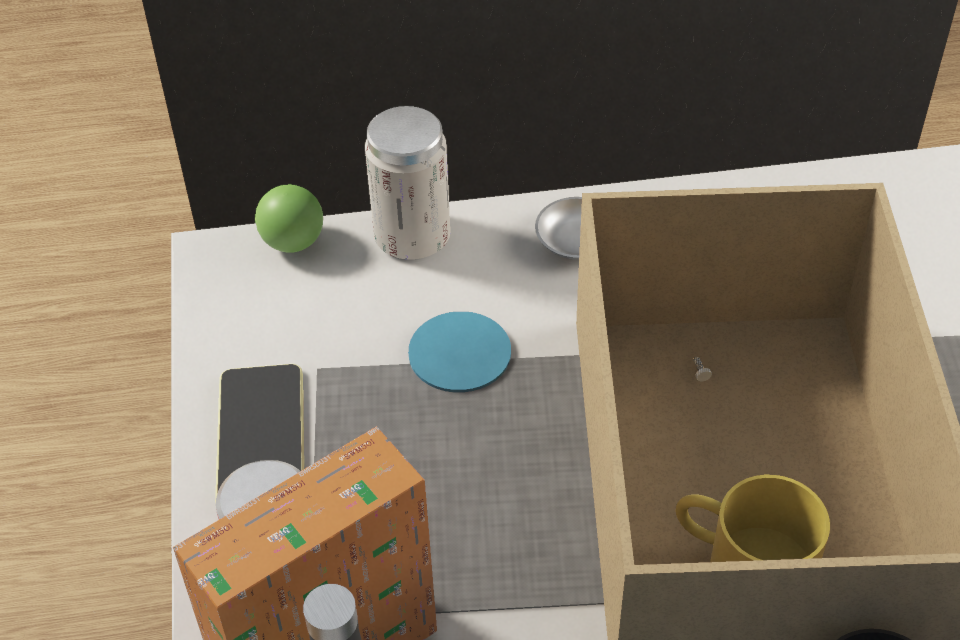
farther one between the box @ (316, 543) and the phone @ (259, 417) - the phone
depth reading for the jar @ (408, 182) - 1.35m
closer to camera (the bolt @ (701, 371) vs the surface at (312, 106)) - the bolt @ (701, 371)
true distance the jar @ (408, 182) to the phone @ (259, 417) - 0.26m
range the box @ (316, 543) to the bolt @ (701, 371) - 0.47m
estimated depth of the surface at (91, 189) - 2.47m
